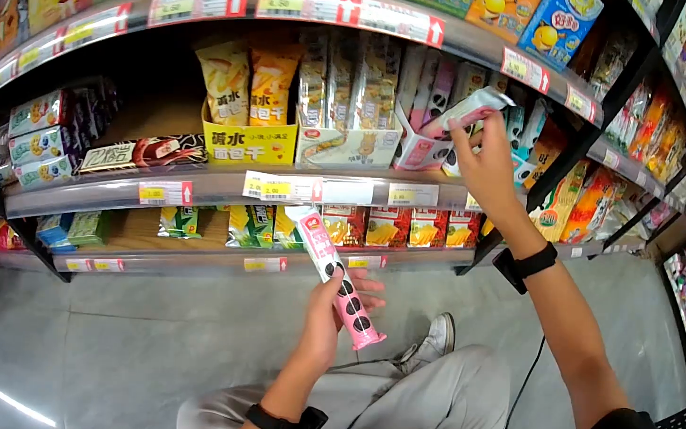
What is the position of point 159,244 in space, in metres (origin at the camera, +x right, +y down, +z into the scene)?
(-0.415, 0.056, 0.558)

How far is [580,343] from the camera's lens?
237 millimetres

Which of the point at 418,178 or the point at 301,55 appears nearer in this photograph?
the point at 301,55

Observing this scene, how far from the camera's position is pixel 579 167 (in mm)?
694

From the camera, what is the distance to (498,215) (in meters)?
0.322

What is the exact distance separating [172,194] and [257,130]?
0.541 ft

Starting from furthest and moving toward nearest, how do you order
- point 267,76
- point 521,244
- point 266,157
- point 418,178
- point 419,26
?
point 418,178, point 266,157, point 267,76, point 521,244, point 419,26

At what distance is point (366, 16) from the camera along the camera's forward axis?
236mm

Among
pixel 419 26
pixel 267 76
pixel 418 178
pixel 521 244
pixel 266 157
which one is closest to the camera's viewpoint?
pixel 419 26

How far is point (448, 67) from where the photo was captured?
433 mm

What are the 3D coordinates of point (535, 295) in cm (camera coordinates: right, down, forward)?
(25.2, 10.1, 30.9)

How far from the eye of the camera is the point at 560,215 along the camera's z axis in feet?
2.520

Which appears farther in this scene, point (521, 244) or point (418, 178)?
point (418, 178)

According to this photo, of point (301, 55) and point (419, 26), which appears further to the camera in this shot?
point (301, 55)

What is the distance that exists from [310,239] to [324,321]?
105mm

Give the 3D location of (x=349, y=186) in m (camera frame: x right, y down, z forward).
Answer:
(0.010, -0.044, 0.454)

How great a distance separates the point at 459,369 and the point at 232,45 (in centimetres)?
62.6

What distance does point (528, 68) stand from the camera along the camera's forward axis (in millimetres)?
288

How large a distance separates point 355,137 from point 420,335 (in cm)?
53.3

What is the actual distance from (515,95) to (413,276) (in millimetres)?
549

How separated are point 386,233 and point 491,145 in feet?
1.202

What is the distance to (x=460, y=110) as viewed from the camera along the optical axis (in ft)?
1.112

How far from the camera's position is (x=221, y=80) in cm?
34.0
